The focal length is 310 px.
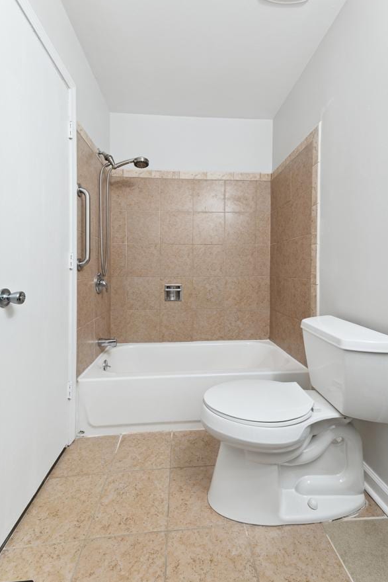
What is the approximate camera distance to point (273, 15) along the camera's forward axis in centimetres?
163

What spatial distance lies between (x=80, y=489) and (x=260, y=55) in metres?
2.58

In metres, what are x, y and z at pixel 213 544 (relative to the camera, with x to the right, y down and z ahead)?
(0.07, 0.91, 1.12)

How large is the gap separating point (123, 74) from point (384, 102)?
1.67 metres

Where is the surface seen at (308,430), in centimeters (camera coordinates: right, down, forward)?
(45, 55, 123)

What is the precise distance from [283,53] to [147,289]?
190 cm

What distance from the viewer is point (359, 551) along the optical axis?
3.61 ft

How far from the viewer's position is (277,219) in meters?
2.60

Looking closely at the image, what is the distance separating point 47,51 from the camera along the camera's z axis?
139 cm

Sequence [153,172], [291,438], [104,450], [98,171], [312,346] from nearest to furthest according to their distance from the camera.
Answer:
[291,438], [312,346], [104,450], [98,171], [153,172]

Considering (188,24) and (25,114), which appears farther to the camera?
(188,24)

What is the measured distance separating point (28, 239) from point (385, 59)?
5.26ft

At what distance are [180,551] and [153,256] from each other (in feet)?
6.67

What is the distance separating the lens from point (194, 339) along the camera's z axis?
2.77 m

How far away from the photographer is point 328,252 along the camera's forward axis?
177cm

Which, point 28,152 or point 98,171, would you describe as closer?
point 28,152

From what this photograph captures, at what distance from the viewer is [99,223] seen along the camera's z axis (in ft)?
7.50

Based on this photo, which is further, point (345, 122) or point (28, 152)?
point (345, 122)

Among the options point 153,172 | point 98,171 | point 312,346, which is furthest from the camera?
point 153,172

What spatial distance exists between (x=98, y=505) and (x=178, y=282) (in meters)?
1.74

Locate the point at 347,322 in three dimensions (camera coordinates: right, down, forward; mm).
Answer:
(709, 145, 1449)

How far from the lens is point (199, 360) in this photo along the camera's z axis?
267 centimetres

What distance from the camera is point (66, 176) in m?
1.65
